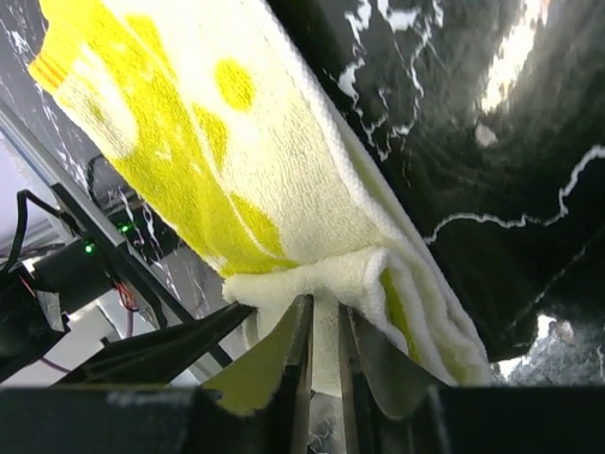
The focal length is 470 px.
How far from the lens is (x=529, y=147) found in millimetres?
86

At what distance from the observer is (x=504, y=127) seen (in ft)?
0.288

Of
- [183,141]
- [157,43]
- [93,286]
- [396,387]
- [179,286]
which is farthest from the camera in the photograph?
[93,286]

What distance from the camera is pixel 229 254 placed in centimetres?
18.9

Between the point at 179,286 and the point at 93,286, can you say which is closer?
the point at 179,286

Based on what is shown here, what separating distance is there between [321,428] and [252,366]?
216mm

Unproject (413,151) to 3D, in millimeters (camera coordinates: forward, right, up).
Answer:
(109, 26, 17)

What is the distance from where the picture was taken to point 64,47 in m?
0.182

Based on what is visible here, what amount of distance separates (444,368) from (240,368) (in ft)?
0.183

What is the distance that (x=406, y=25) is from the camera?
0.305ft

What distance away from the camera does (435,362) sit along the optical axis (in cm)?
11.3

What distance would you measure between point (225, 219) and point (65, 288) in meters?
0.356

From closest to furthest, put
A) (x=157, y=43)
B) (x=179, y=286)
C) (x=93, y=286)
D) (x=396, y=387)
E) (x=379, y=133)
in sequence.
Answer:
(x=396, y=387) < (x=379, y=133) < (x=157, y=43) < (x=179, y=286) < (x=93, y=286)

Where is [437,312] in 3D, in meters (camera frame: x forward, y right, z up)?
(0.114, 0.033, -0.021)

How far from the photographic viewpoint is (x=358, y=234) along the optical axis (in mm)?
120

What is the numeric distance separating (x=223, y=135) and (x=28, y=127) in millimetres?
444

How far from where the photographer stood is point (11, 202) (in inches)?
29.94

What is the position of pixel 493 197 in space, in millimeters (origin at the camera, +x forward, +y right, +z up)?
(98, 41, 6)

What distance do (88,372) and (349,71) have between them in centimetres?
16.7

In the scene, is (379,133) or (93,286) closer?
(379,133)

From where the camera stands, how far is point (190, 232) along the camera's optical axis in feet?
0.675

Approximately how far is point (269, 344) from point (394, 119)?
0.189ft

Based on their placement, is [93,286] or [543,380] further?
[93,286]
